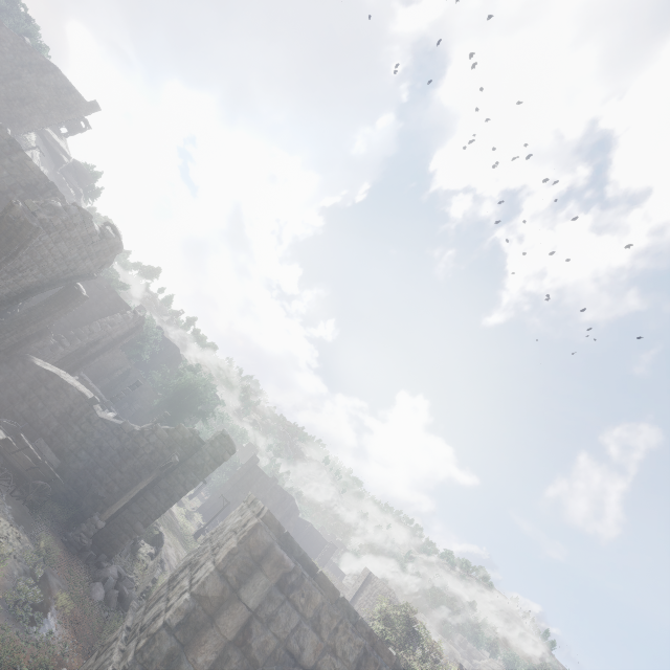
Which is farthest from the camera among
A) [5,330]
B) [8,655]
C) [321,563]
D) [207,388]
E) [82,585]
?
[321,563]

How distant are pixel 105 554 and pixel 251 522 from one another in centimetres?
1174

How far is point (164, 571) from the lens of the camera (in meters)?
20.4

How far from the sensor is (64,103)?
44.9m

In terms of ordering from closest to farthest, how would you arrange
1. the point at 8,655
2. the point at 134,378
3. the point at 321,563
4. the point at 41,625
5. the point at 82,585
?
the point at 8,655
the point at 41,625
the point at 82,585
the point at 134,378
the point at 321,563

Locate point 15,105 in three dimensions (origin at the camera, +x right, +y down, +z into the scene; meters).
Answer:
(-40.01, -28.75, 41.91)

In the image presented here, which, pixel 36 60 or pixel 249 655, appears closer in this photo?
pixel 249 655

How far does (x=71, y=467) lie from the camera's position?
1495 centimetres

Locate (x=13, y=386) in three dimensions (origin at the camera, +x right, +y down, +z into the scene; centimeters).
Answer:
(-1398, 225, 1455)

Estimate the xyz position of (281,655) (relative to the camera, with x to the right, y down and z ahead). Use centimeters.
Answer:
(-118, 704, 735)

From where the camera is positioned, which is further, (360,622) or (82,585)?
(82,585)

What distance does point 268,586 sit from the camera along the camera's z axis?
24.3ft

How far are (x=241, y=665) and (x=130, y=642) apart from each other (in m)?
2.40

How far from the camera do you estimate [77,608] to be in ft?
35.3

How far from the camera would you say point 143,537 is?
22.1m

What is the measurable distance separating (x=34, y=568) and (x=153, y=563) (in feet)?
33.9

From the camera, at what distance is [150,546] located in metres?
20.2

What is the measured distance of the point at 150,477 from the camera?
14633 mm

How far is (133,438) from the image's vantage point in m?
16.1

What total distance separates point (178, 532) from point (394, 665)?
98.4ft

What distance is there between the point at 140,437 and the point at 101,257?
8580mm

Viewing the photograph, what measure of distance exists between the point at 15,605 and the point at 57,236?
10284mm

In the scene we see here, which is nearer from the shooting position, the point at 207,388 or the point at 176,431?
the point at 176,431
